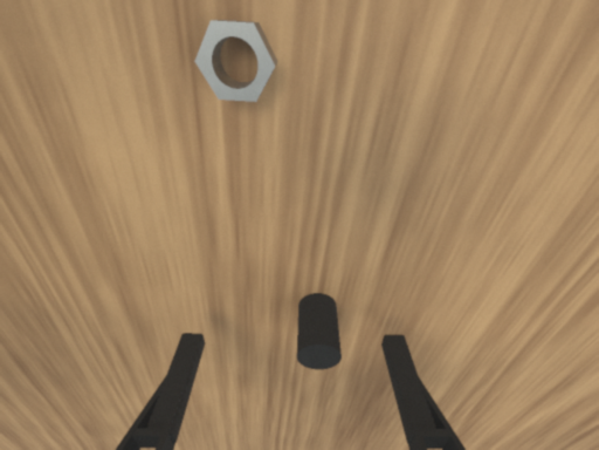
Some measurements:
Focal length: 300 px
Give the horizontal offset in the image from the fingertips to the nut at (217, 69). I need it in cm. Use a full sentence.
The left/right displacement of the nut at (217, 69) relative to the tool tip is 1.8 cm left.
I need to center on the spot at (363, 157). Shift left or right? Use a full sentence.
Measured against the claw, the spot at (363, 157) lies right.
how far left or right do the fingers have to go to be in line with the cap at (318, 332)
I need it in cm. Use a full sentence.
Seen from the wrist camera, the cap at (318, 332) is offset from the fingertips by 0.9 cm right.
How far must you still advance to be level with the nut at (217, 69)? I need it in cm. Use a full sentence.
The nut at (217, 69) lies ahead of the gripper tips, along the gripper axis, by 0.8 cm.
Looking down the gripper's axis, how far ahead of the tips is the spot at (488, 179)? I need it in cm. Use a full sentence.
Along the tool axis, the spot at (488, 179) sits beyond the tool tip by 1.2 cm.
